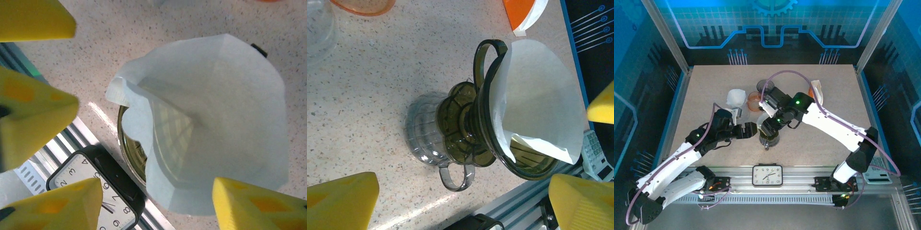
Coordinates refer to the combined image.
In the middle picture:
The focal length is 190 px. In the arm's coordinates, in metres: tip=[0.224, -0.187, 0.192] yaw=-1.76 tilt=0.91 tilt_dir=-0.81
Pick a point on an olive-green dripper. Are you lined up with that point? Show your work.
Olive-green dripper: pixel (499, 153)
Spot straight below the gripper: (377, 166)
Gap right in the picture ≈ 0.035 m
Gap up in the picture ≈ 0.015 m
Picture right, in the arm's axes = (cos(yaw), sin(yaw)) = (cos(-1.76), sin(-1.76)) = (-0.188, -0.982)
Picture up, in the arm's axes = (-sin(yaw), cos(yaw)) = (0.982, -0.188)
Move = gap right * picture right + gap up * picture up = 0.035 * (-0.188, -0.982) + 0.015 * (0.982, -0.188) = (0.008, -0.037) m
New position = tip + move = (0.224, -0.187) + (0.008, -0.037) = (0.232, -0.224) m
Distance to move = sqrt(0.008^2 + (-0.037)^2) = 0.038 m
Lined up (within 0.02 m)? 0.038 >= 0.02, so no
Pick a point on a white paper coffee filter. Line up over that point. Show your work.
White paper coffee filter: pixel (537, 105)
Spot straight below the gripper: (377, 166)
Gap right in the picture ≈ 0.104 m
Gap up in the picture ≈ 0.062 m
Picture right, in the arm's axes = (cos(yaw), sin(yaw)) = (cos(-1.76), sin(-1.76)) = (-0.188, -0.982)
Picture up, in the arm's axes = (-sin(yaw), cos(yaw)) = (0.982, -0.188)
Move = gap right * picture right + gap up * picture up = 0.104 * (-0.188, -0.982) + 0.062 * (0.982, -0.188) = (0.041, -0.114) m
New position = tip + move = (0.224, -0.187) + (0.041, -0.114) = (0.265, -0.301) m
Distance to move = sqrt(0.041^2 + (-0.114)^2) = 0.121 m
Already lined up (within 0.02 m)? 0.121 >= 0.02, so no
